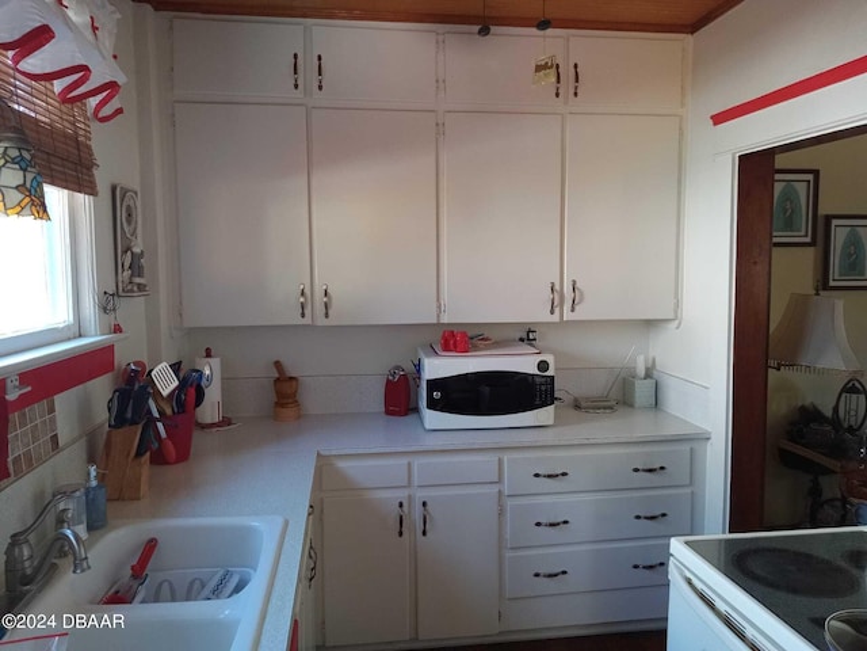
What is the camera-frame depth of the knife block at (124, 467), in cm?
168.6
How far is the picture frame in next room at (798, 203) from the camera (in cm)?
279.7
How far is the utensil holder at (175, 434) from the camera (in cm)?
199.7
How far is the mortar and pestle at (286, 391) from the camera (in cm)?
258.2
